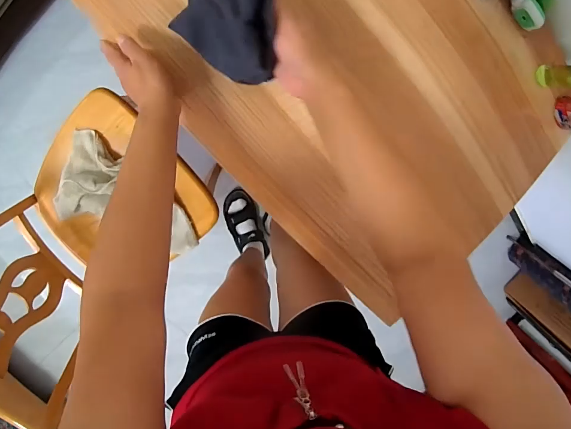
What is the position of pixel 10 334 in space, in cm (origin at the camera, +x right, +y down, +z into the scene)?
(-55.6, 27.8, 57.7)

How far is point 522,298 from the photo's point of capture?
146.0cm

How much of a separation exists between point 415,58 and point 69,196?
2.573 feet

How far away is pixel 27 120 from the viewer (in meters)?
1.17

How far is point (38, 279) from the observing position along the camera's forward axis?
28.75 inches

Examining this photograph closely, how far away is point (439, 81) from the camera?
49.8cm

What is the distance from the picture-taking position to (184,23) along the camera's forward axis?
355 millimetres

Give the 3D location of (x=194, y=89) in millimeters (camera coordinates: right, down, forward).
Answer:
(-126, -168, 472)

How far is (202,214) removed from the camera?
33.86 inches

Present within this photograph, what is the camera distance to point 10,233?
6.008ft

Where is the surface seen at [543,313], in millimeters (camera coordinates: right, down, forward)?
(1141, 503, 1321)

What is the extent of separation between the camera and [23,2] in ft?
2.70

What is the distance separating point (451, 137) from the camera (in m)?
0.53
